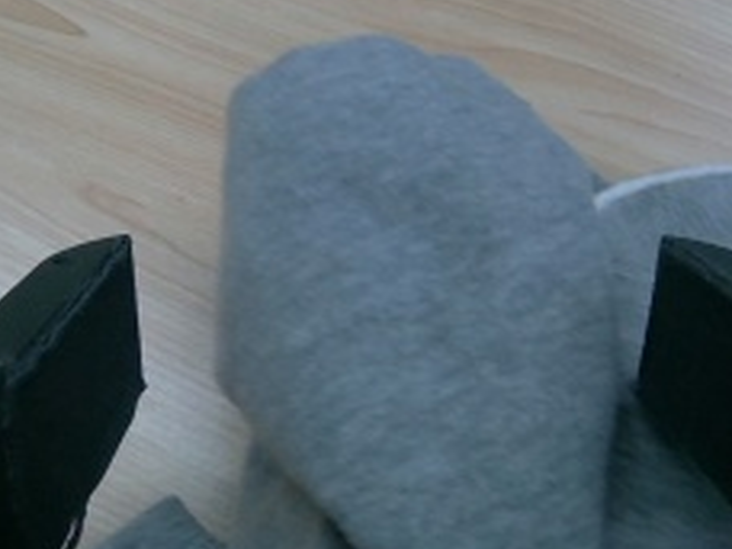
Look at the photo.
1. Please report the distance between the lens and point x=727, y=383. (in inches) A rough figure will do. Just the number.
3
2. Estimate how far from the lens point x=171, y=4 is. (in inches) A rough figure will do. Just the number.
9
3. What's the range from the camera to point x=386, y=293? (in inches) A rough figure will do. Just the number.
4
